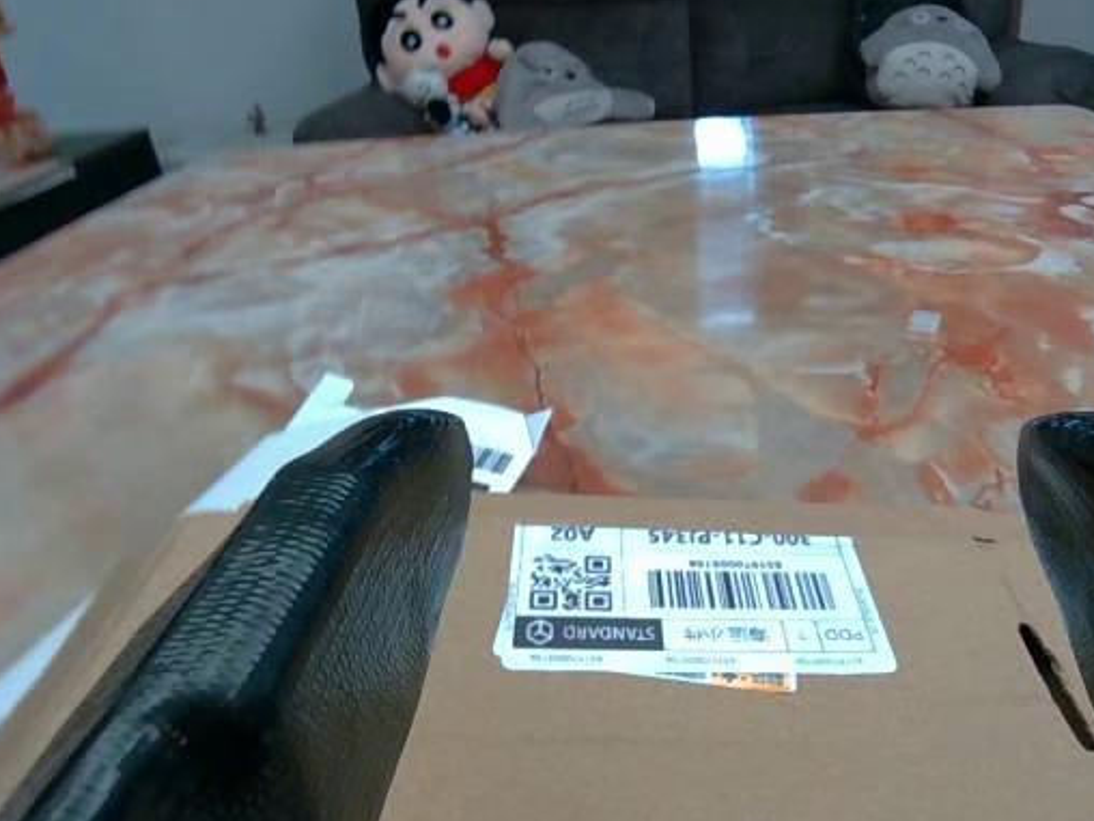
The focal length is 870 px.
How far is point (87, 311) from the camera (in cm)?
50.1
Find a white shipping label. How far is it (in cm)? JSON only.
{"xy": [696, 597], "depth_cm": 22.4}
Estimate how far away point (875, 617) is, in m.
0.23
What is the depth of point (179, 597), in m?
0.06
